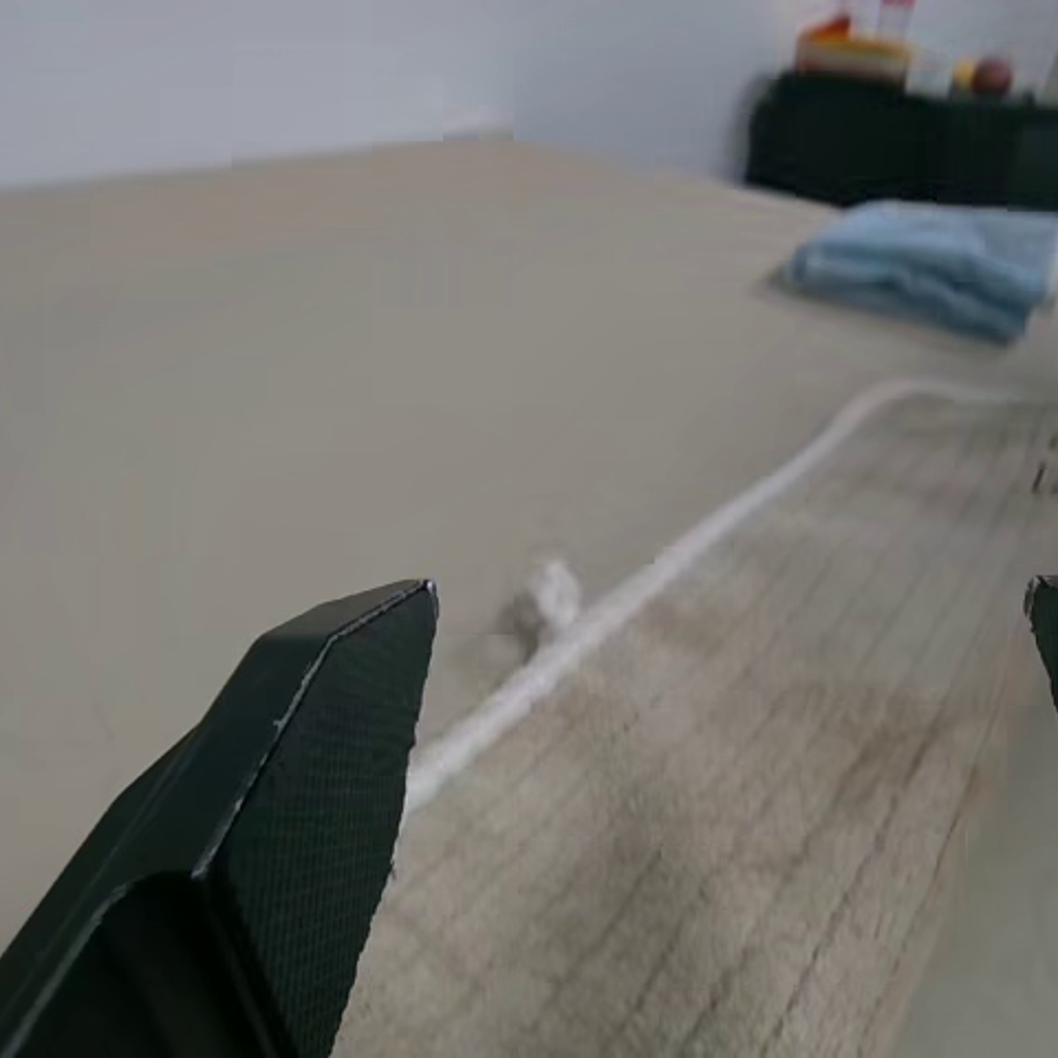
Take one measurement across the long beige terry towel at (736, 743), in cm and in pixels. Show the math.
Actual size ≈ 10.7 cm
Edge pixels: (537, 664), (960, 834)
Size in pixels = √((960 - 537)² + (834 - 664)²) = 456 px
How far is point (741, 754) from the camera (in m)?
0.198
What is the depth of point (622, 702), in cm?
21.4
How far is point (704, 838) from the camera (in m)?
0.178
